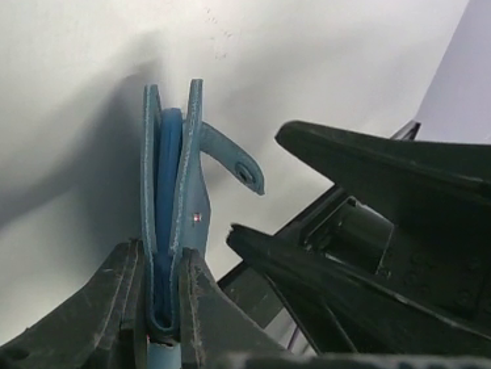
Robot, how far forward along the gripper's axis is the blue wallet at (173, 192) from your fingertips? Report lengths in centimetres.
About 0.9 cm
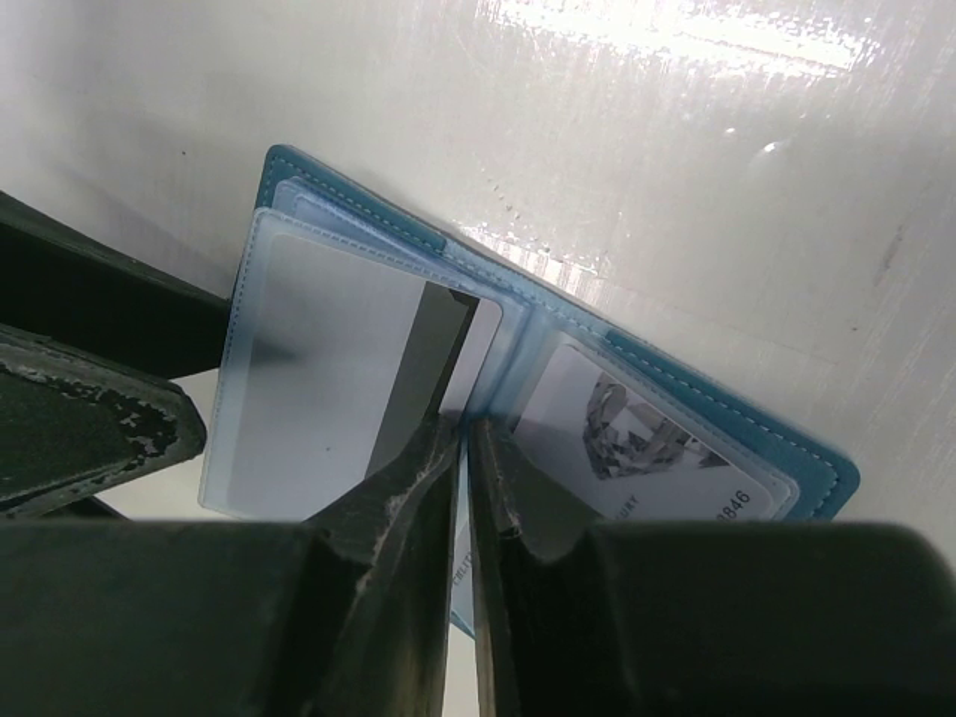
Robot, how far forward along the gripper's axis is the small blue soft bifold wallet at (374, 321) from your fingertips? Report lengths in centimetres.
About 1.8 cm
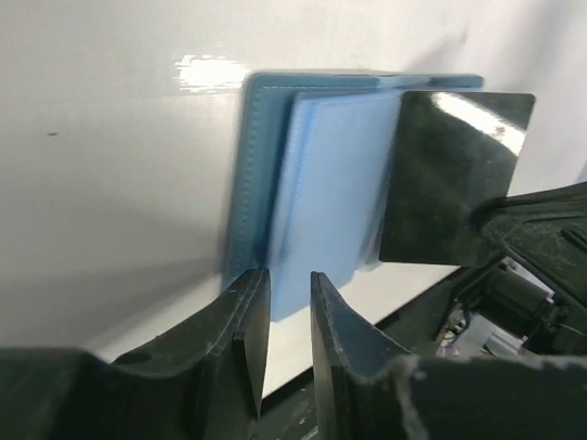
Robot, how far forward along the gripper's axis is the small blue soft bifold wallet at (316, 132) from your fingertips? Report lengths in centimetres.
About 3.1 cm
